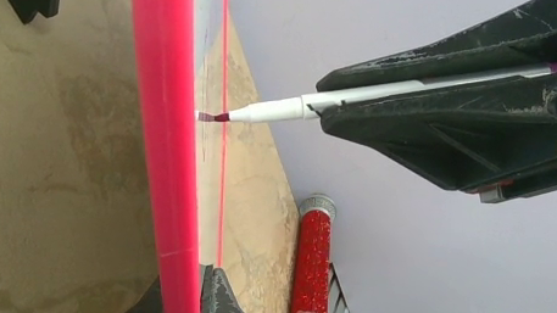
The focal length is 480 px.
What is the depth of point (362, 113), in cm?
17.7
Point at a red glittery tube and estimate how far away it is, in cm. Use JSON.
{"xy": [317, 210], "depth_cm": 64.3}
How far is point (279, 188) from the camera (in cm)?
60.9
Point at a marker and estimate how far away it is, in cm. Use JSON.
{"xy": [306, 106], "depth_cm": 18.6}
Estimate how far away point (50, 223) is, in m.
0.247
